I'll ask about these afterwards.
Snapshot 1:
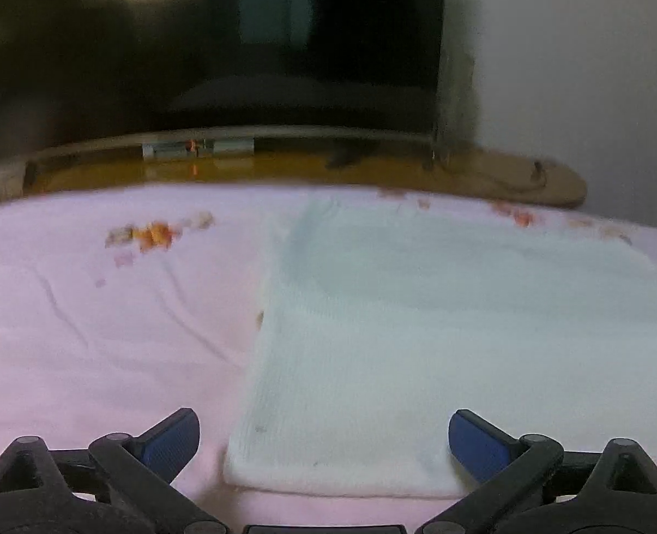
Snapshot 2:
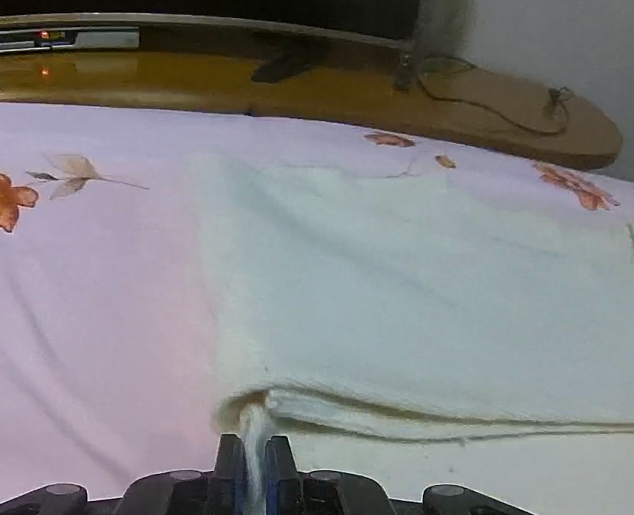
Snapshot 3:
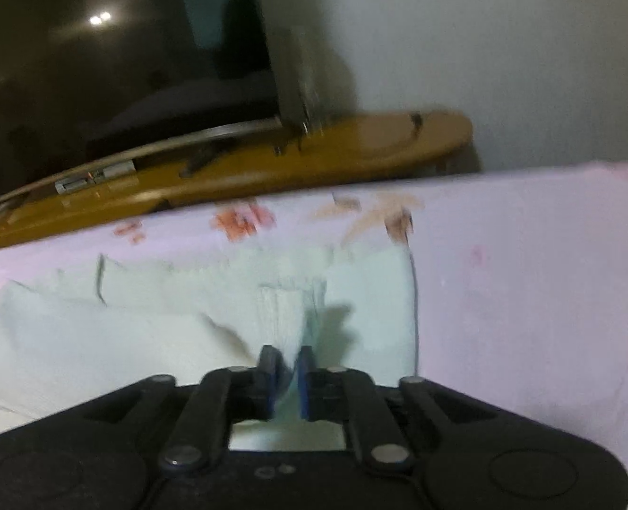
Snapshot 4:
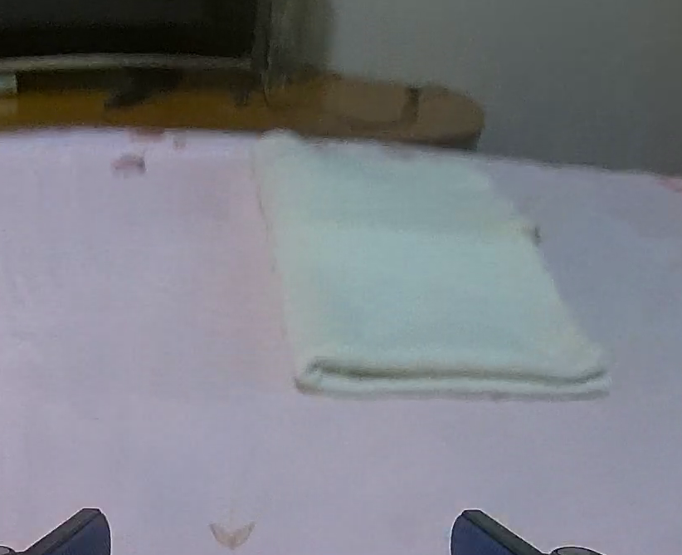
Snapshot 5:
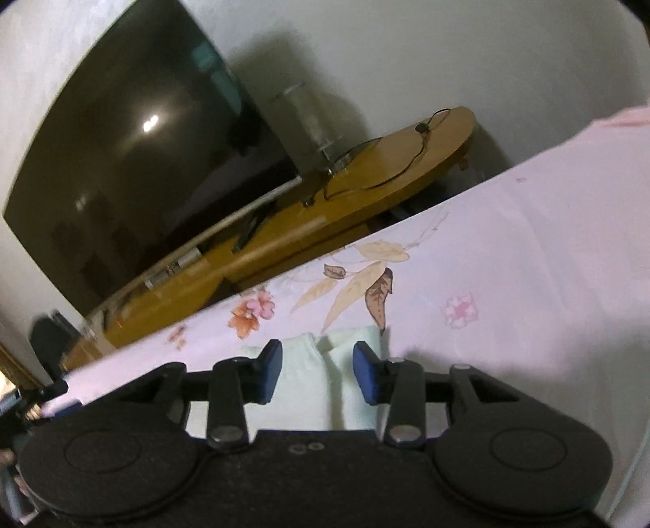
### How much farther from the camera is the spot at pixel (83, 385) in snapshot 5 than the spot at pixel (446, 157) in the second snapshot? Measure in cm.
9.6 cm

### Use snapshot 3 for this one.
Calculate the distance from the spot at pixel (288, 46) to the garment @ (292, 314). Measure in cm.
78.7 cm

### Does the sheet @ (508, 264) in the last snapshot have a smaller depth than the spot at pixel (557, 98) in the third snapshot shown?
yep

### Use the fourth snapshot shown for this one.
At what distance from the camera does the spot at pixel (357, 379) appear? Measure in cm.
31.0 cm

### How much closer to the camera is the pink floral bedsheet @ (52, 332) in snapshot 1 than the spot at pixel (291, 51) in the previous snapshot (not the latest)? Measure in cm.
92.6 cm

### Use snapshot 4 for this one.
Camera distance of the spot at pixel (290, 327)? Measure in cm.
33.3 cm

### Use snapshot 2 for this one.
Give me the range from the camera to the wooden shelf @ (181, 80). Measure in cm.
68.5 cm

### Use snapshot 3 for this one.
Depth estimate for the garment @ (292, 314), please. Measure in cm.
16.1 cm

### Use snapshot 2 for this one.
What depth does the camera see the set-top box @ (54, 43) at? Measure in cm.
71.4 cm

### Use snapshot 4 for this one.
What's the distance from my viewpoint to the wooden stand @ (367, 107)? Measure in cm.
108.6 cm

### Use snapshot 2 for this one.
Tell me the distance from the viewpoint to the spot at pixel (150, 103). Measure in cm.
61.8 cm

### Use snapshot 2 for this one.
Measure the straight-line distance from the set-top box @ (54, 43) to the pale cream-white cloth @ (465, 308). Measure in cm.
74.1 cm

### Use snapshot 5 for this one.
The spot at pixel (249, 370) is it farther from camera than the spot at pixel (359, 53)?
nope

